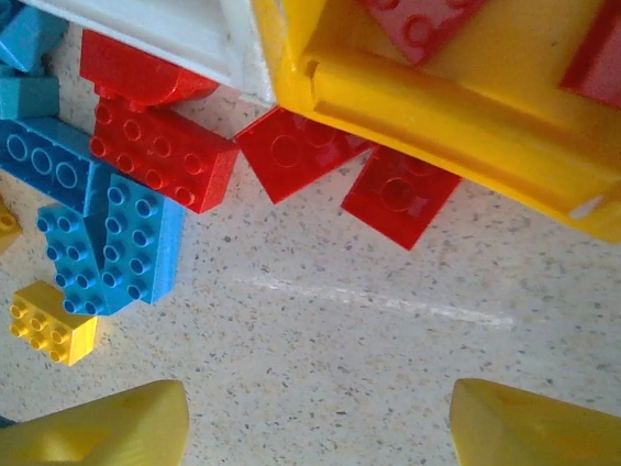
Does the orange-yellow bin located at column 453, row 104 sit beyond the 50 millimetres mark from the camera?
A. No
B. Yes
B
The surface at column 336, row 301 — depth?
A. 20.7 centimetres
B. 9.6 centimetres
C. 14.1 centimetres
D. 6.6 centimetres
A
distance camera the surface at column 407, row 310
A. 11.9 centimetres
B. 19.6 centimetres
B
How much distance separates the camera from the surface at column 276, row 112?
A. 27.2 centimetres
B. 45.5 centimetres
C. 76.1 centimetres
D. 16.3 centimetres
D
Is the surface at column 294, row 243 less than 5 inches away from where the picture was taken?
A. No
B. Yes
A
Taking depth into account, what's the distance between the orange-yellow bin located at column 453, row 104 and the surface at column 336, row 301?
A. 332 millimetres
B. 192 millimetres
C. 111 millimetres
C
